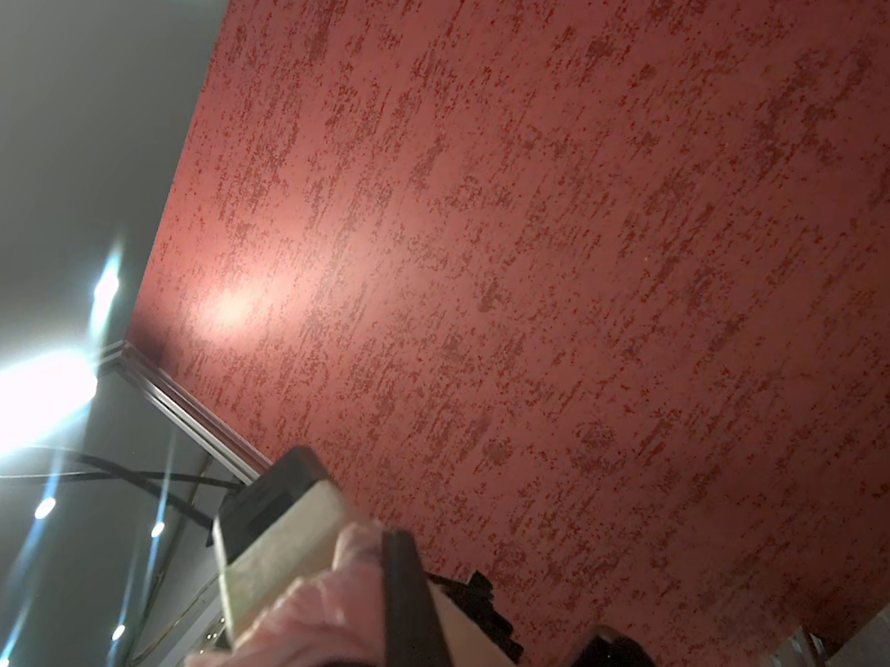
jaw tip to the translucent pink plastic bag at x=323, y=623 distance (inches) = 0.9
